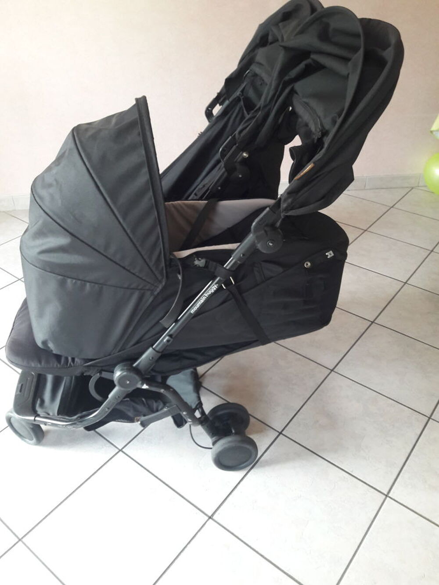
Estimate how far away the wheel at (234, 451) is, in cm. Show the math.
Opposite edges: (211, 453), (258, 453)
True size ≈ 12.9 cm
Apparent size = 258 − 211 = 47 px
Focal length ≈ 470 px
Depth = focal length × true size / apparent size = 470 × 12.9 / 47 = 129.0 cm
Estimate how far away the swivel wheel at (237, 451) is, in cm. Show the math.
Opposite edges: (211, 453), (258, 453)
True size ≈ 12.8 cm
Apparent size = 258 − 211 = 47 px
Depth = focal length × true size / apparent size = 470 × 12.8 / 47 = 128.0 cm
